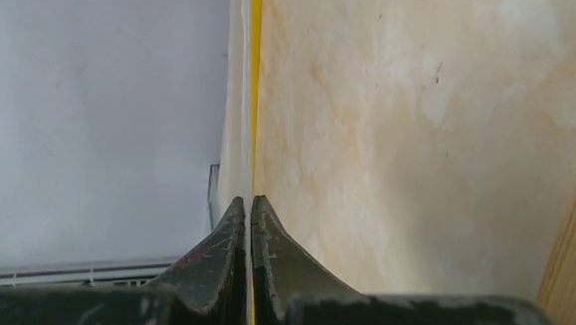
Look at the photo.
How far back from the lens is pixel (138,226)?
A) 76.6 centimetres B) 157.7 centimetres
A
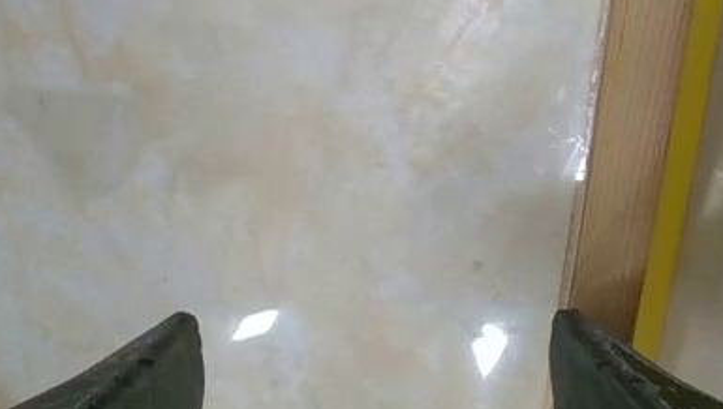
How far back from the lens is pixel (307,344)?
A) 10.6 centimetres B) 22.0 centimetres
B
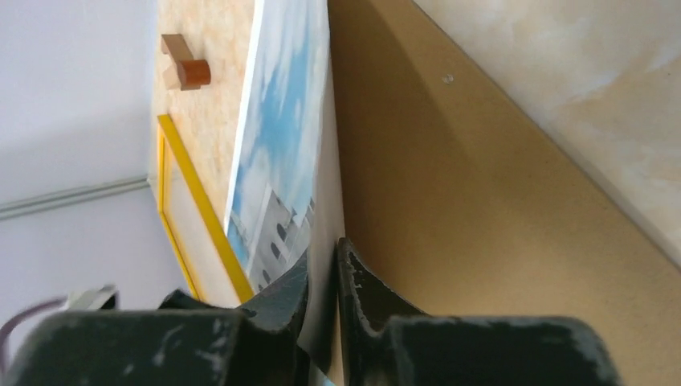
How far back from the lens is pixel (193,112)?
A) 26.1 centimetres B) 13.9 centimetres C) 49.3 centimetres
C
